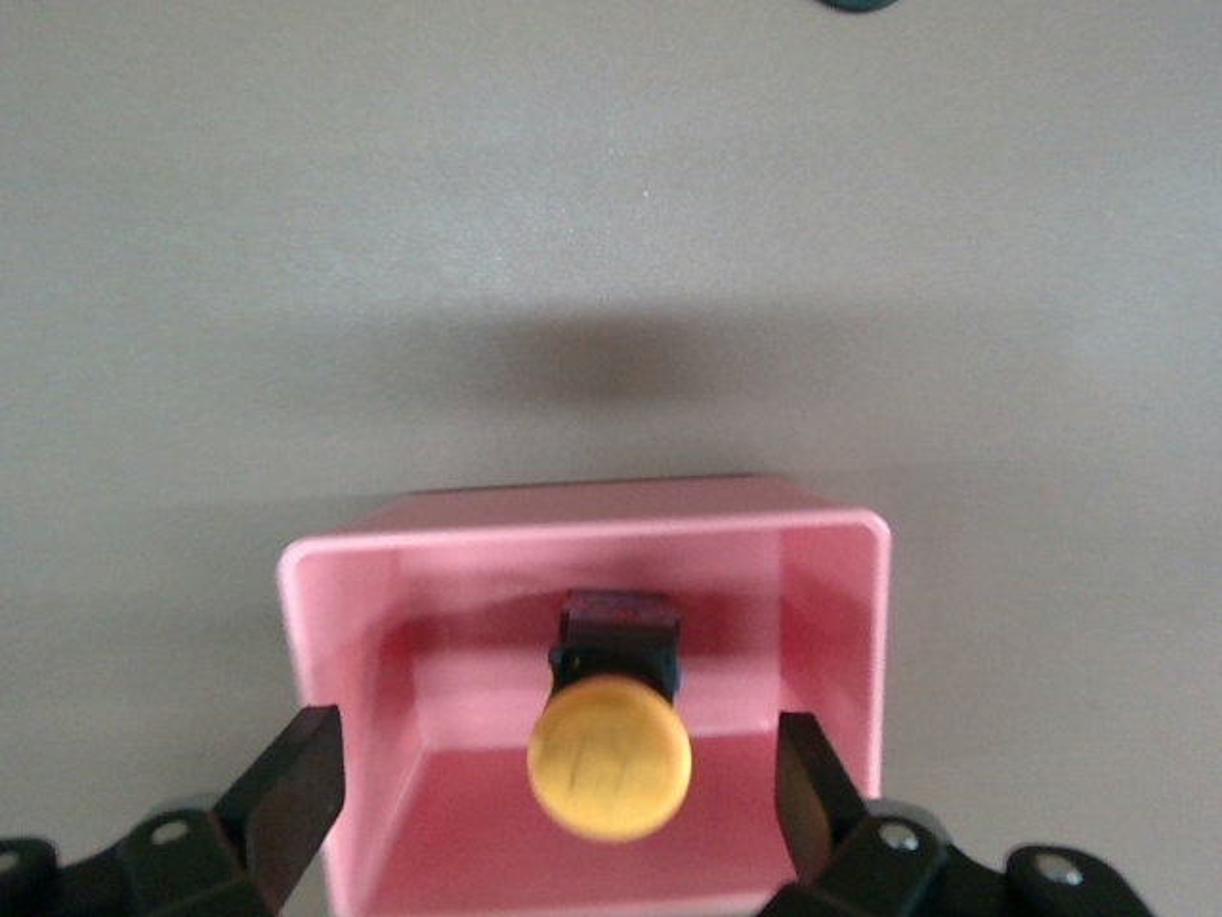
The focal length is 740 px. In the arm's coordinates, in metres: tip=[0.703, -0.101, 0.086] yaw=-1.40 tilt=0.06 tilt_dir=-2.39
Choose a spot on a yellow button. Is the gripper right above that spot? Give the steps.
Yellow button: at (608, 753)
Spot straight below the gripper: (568, 705)
Offset right in the image ≈ 0.009 m
Offset up in the image ≈ -0.009 m
Image right, in the arm's axes = (cos(yaw), sin(yaw)) = (cos(-1.40), sin(-1.40)) = (0.170, -0.985)
Image up, in the arm's axes = (-sin(yaw), cos(yaw)) = (0.985, 0.170)
Move = offset right × image right + offset up × image up = 0.009 × (0.170, -0.985) + (-0.009) × (0.985, 0.170) = (-0.007, -0.010) m
New position = tip + move = (0.703, -0.101) + (-0.007, -0.010) = (0.696, -0.111) m
Length of the move = √((-0.007)² + (-0.010)²) = 0.012 m
Lined up (within 0.02 m)? 0.012 < 0.02, so yes
